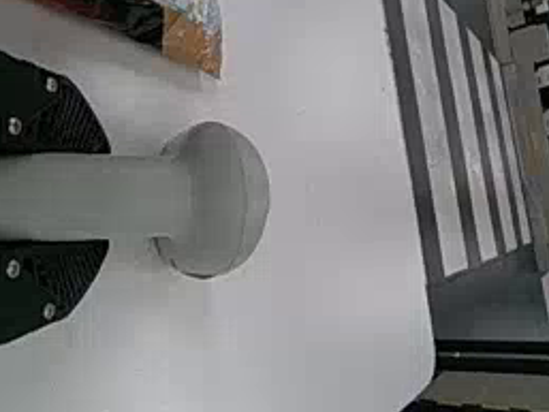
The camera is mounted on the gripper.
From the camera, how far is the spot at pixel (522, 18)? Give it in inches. About 242.7 in.
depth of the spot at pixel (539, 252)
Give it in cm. The depth is 581.7 cm.
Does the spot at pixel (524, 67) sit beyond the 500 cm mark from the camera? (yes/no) yes
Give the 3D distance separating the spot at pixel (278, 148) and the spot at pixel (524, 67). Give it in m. 7.476 m
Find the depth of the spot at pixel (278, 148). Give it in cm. Around 34.3 cm.
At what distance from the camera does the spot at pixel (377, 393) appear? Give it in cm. Looks like 41.0 cm.
